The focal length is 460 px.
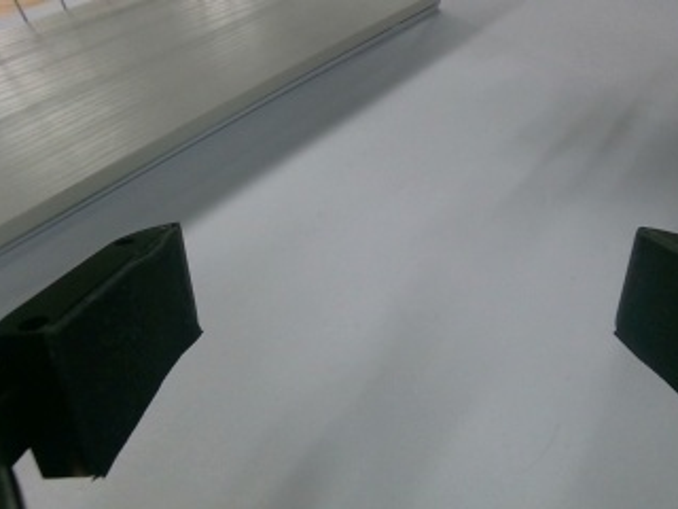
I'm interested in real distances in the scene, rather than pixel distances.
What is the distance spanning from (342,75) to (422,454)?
0.773ft

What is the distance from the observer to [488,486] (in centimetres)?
15.0

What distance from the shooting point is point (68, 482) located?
150mm

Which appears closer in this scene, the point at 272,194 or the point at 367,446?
the point at 367,446

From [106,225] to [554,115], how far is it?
25.9cm

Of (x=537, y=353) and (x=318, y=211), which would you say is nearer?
(x=537, y=353)

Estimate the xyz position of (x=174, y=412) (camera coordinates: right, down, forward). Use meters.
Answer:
(-0.058, 0.056, 0.167)

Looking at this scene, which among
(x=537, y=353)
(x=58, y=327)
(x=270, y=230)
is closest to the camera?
(x=58, y=327)

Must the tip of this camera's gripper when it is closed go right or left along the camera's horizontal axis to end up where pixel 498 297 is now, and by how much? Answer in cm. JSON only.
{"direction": "right", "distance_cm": 5.1}

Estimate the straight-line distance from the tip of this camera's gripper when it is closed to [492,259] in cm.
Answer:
11.2

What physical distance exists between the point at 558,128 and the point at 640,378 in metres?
0.160

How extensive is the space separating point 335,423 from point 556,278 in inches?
4.65

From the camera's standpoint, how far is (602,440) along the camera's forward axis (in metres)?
0.159

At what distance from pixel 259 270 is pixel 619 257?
0.556ft

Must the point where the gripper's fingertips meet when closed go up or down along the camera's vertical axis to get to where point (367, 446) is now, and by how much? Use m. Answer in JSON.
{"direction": "down", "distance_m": 0.065}

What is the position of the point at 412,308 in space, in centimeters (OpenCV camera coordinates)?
(3.1, 2.3, 19.3)

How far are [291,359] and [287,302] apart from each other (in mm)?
26

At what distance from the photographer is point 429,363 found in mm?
178

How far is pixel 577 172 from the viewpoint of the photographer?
0.247 metres

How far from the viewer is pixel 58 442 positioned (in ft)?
0.219

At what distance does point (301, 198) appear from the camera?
232mm

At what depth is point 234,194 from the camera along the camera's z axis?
0.765 feet

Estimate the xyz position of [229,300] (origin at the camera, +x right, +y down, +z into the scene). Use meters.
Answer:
(-0.045, 0.019, 0.195)

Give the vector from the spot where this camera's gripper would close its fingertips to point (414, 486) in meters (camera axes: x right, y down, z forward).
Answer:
(0.006, 0.075, 0.040)

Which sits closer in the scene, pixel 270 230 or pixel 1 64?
pixel 270 230

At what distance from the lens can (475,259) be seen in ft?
0.685

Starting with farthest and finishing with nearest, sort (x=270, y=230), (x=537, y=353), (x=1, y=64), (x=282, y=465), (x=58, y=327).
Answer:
(x=1, y=64) → (x=270, y=230) → (x=537, y=353) → (x=282, y=465) → (x=58, y=327)
